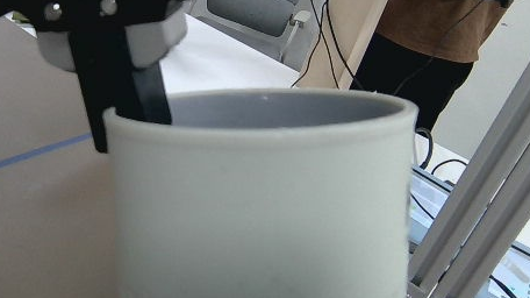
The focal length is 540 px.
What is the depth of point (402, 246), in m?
0.164
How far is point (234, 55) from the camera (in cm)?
133.6
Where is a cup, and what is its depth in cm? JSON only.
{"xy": [263, 247], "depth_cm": 14.2}
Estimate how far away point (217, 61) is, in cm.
127.4
